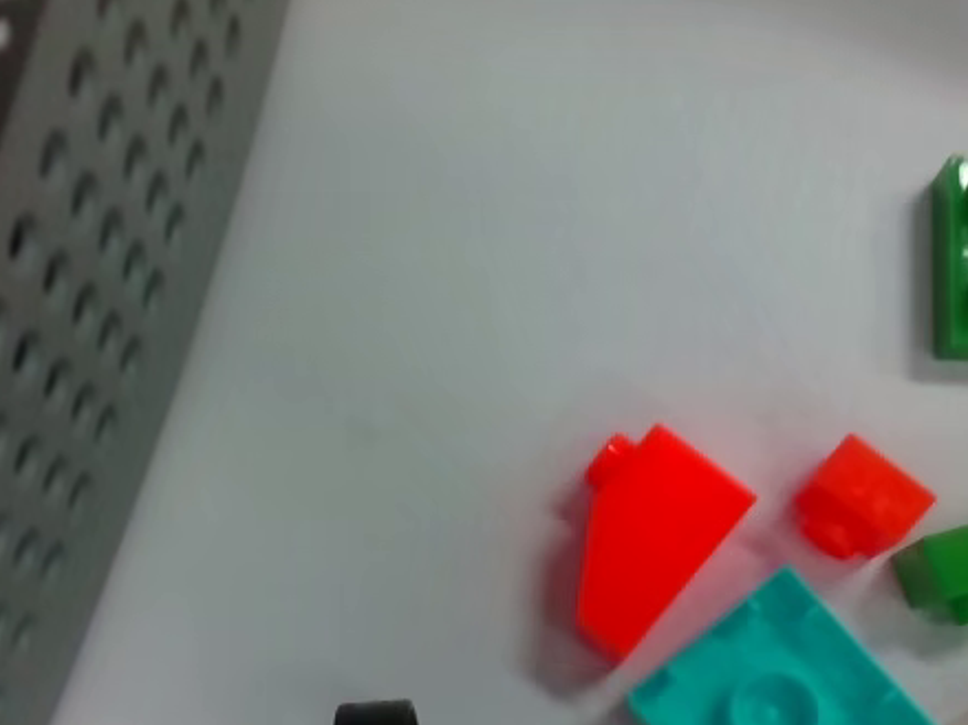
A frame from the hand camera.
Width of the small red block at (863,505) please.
~1.6 cm.
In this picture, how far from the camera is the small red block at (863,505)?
~20.5 cm.
